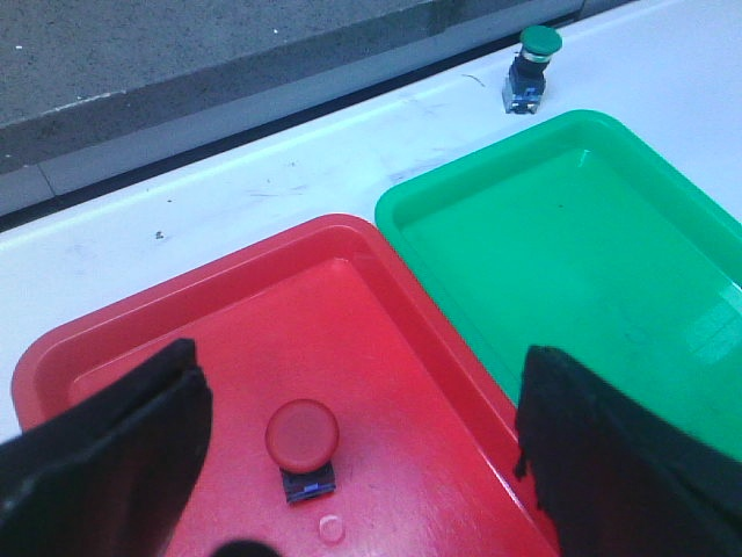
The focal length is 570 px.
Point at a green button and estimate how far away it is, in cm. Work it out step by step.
Pixel: (539, 40)
Edges: (521, 40), (561, 40)
Span in the image = 561 − 521 = 40 px
Actual span ≈ 3.8 cm
Distance from the camera = focal length × actual span ÷ span in the image = 570 × 3.8 ÷ 40 = 54.1 cm
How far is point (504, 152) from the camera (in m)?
0.492
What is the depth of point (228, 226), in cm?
46.2
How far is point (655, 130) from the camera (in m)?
0.568
